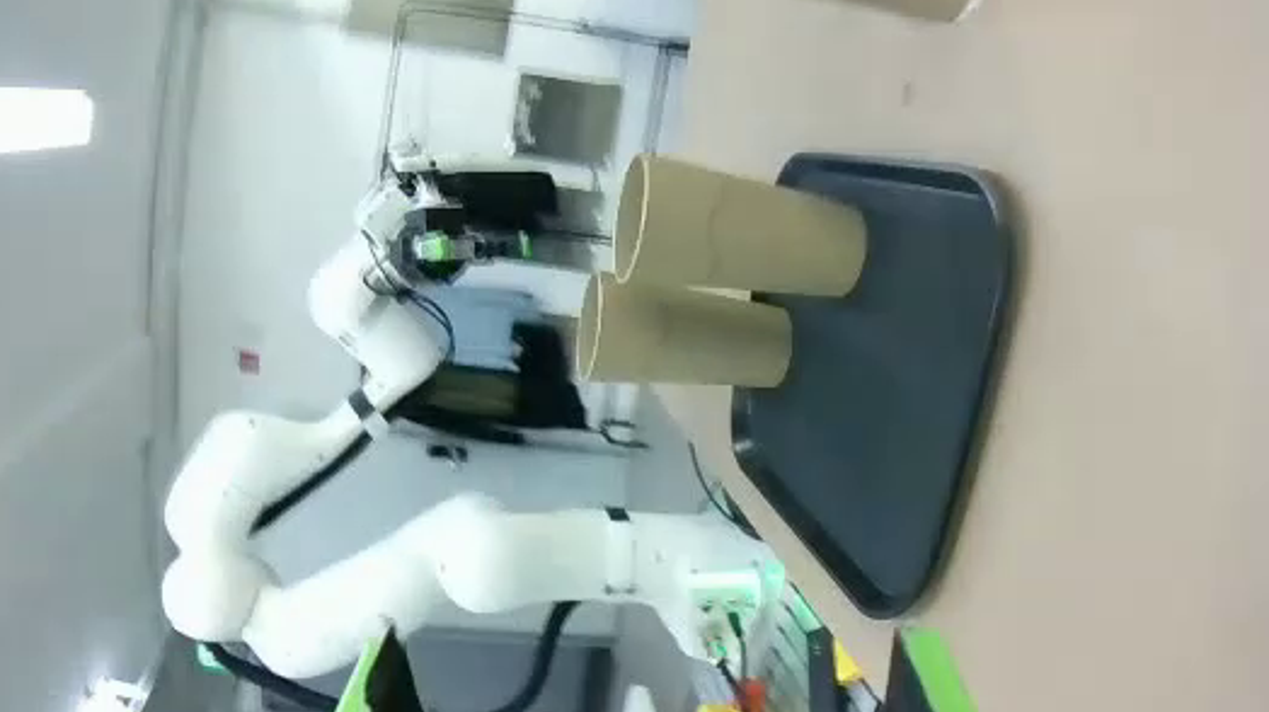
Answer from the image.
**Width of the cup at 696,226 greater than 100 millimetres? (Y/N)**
N

